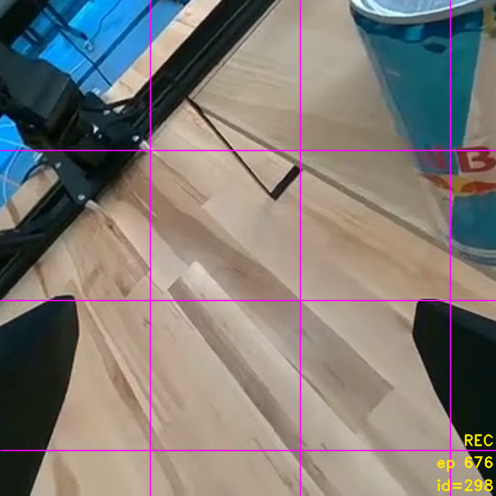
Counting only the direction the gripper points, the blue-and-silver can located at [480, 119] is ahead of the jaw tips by 3.2cm.
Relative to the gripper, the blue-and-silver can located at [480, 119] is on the right.
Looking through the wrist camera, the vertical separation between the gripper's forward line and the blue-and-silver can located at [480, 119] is 4.1cm up.
